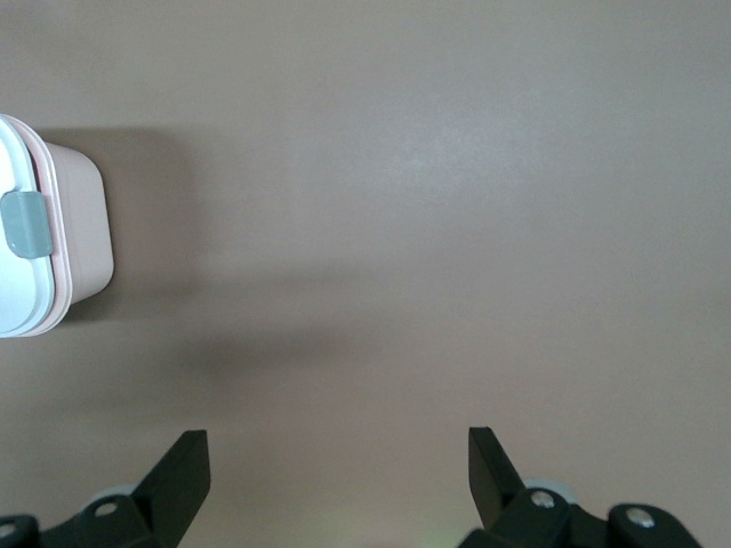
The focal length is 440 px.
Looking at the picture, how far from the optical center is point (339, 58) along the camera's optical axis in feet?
1.848

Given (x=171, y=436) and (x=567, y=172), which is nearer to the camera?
(x=567, y=172)

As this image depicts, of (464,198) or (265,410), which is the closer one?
(464,198)

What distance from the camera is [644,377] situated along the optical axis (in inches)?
24.69

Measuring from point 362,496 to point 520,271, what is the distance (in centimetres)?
40.8

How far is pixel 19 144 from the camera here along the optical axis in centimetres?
43.1

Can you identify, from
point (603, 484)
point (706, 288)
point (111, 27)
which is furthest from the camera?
point (603, 484)

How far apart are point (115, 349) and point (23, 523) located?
1.993 ft

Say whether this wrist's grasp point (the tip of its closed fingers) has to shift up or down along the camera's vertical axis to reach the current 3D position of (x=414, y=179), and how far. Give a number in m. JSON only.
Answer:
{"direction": "up", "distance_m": 0.187}

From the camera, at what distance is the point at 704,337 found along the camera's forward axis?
0.616m

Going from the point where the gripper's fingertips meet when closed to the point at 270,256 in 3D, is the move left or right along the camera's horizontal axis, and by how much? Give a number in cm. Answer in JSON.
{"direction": "left", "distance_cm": 12.4}

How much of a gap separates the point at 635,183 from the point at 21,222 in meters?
0.719

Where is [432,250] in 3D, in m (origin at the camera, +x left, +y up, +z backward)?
(-0.087, 0.034, -0.602)

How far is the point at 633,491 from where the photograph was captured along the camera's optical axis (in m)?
0.657

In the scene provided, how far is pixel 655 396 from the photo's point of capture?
2.073 feet

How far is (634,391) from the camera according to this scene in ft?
2.069

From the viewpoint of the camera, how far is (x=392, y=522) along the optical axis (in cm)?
67.3

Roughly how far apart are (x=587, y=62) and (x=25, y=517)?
0.668 meters

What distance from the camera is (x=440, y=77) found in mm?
565

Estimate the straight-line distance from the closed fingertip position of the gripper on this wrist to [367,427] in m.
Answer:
0.510

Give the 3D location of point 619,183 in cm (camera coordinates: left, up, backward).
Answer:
(-33.4, 12.3, -58.3)

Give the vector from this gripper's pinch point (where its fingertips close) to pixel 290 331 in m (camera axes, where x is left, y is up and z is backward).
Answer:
(0.099, -0.019, -0.460)

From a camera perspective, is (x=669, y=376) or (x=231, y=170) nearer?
(x=231, y=170)

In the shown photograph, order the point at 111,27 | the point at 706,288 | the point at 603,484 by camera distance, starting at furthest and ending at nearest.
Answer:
1. the point at 603,484
2. the point at 706,288
3. the point at 111,27

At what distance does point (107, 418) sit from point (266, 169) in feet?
1.431

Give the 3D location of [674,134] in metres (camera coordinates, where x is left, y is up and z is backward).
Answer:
(-0.400, 0.185, -0.571)

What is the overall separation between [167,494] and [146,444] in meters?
0.630
